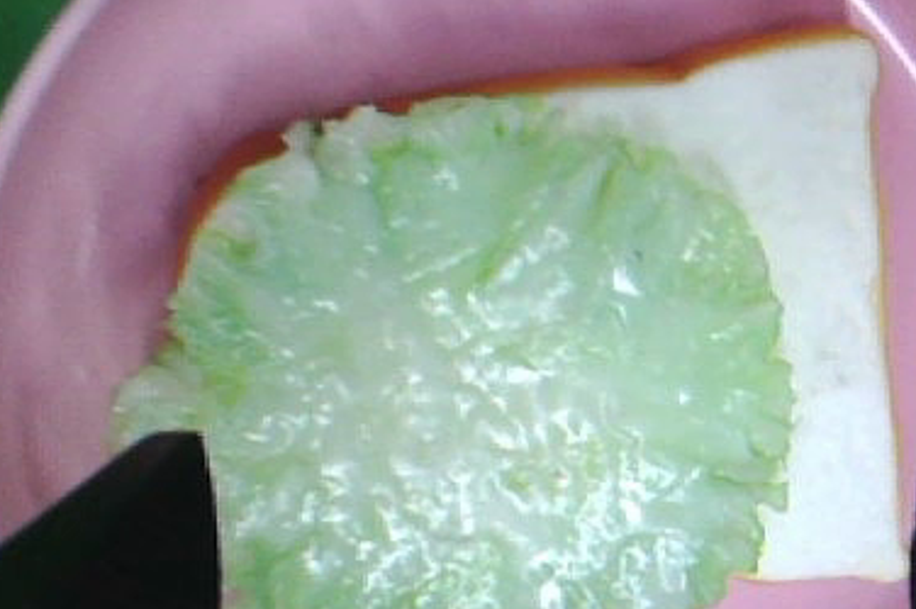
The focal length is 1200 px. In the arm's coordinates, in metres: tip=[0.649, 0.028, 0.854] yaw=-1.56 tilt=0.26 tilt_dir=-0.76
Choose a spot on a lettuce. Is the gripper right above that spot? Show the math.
Lettuce: pixel (486, 417)
Where the gripper would land: (462, 292)
Offset right in the picture ≈ 0.005 m
Offset up in the picture ≈ -0.024 m
Picture right, in the arm's axes = (cos(yaw), sin(yaw)) = (cos(-1.56), sin(-1.56)) = (0.011, -1.000)
Picture up, in the arm's axes = (-sin(yaw), cos(yaw)) = (1.000, 0.011)
Move = offset right × picture right + offset up × picture up = 0.005 × (0.011, -1.000) + (-0.024) × (1.000, 0.011) = (-0.024, -0.005) m
Target = tip + move = (0.649, 0.028) + (-0.024, -0.005) = (0.625, 0.023) m
Distance to move = √((-0.024)² + (-0.005)²) = 0.025 m
Lined up (within 0.02 m)? 0.025 ≥ 0.02, so no
